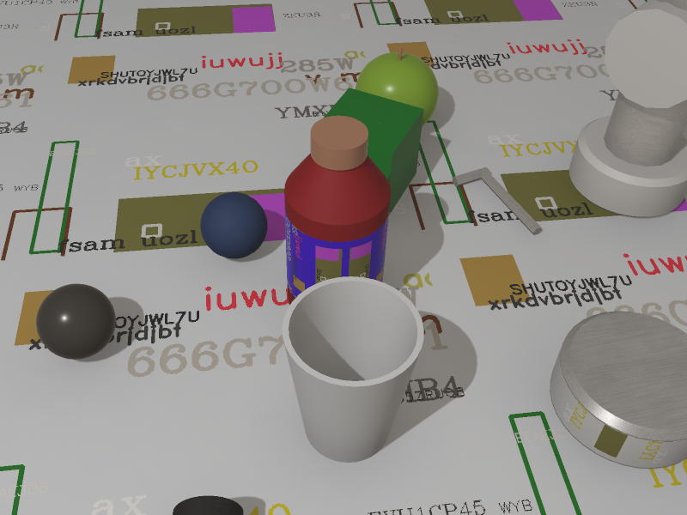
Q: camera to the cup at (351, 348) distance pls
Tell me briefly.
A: Approximately 41.4 cm.
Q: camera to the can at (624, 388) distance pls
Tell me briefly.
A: Approximately 40.2 cm.
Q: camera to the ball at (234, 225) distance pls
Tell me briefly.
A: Approximately 47.8 cm.
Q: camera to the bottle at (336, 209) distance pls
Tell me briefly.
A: Approximately 40.5 cm.
